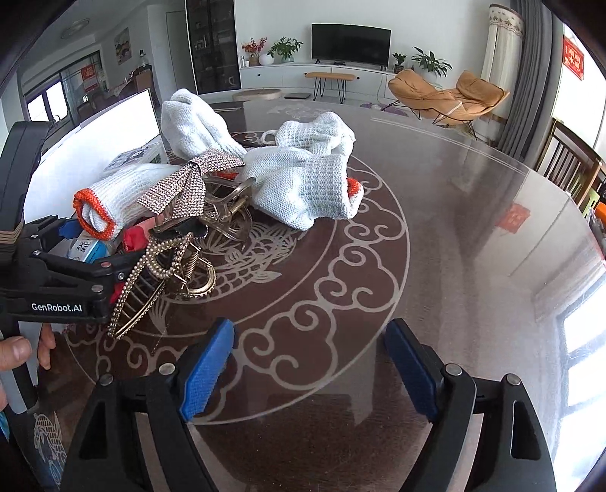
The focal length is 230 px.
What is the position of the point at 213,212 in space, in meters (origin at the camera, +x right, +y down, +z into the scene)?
(-0.060, -0.031, 0.141)

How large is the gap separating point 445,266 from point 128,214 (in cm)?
24.3

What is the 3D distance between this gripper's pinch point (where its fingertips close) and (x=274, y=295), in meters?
0.026

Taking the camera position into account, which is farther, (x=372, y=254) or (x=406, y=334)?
(x=372, y=254)

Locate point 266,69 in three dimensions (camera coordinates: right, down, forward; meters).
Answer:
(-0.483, -2.267, 2.049)

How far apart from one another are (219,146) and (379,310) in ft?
0.575

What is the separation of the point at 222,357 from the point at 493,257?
0.209 m

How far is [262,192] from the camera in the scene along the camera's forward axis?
14.3cm

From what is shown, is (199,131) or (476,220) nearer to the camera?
(199,131)

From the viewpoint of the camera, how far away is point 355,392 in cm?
10.0

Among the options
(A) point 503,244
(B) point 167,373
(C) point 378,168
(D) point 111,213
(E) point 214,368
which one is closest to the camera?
(B) point 167,373

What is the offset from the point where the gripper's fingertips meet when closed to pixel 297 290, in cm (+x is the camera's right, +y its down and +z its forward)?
(-0.7, -1.9, 0.7)

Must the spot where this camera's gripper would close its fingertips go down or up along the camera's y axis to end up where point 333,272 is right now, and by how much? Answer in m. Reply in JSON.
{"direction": "up", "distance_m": 0.029}

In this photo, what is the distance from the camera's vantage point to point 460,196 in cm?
19.8

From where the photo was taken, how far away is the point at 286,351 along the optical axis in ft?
0.374

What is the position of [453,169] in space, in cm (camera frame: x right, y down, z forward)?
(18.3, -11.3, 23.4)

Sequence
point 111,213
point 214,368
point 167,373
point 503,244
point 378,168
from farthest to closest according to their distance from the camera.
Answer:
point 378,168, point 503,244, point 111,213, point 214,368, point 167,373

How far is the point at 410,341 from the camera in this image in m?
0.087

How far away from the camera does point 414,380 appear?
0.074 metres

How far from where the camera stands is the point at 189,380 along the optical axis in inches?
2.53

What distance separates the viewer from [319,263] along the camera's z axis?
0.148 m

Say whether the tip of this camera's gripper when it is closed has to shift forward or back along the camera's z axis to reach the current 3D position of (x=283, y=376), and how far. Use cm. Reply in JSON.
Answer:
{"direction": "back", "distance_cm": 2.3}

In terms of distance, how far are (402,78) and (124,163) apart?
1.948 meters

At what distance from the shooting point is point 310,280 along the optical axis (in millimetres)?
140

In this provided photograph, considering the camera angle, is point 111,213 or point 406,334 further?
point 111,213

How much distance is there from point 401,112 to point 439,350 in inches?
85.31
